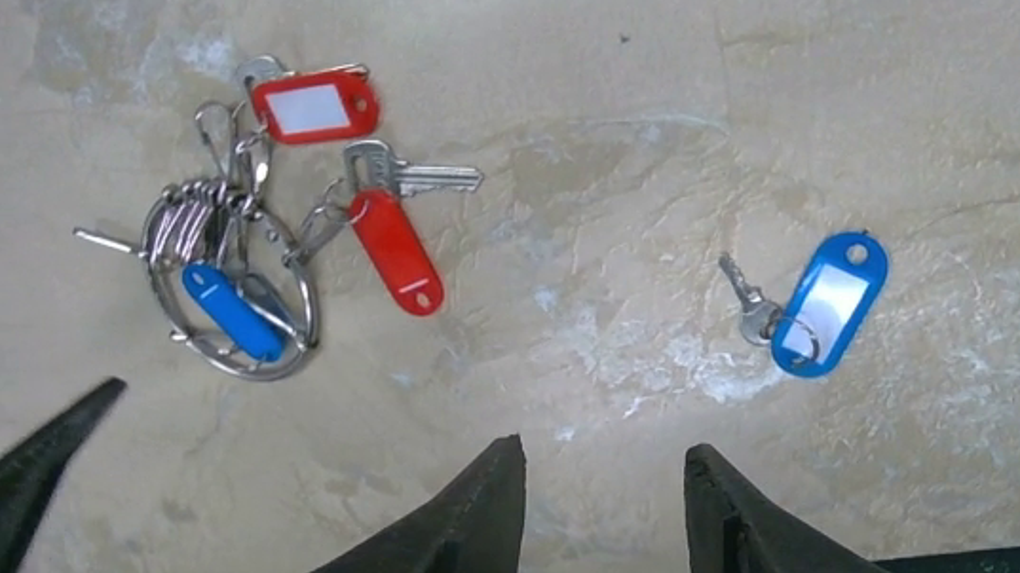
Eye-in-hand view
Does a rightward nudge carry the blue tag @ (844, 279) away from the centre or toward the centre of the image?
Away from the centre.
After releasing the blue tag @ (844, 279), which way in the camera image should the wrist move to get to the red tag @ (388, 234), right or left?
Left.
